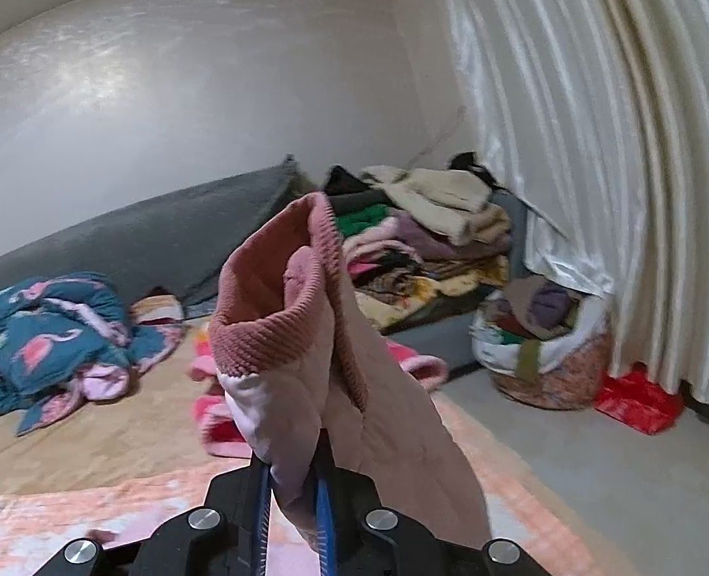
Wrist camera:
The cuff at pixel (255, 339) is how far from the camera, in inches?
3.4in.

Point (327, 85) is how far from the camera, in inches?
87.1in.

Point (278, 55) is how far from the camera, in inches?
82.4in.

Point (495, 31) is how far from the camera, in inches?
58.0in.

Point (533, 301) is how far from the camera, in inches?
55.3in.

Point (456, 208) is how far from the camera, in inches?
66.4in.

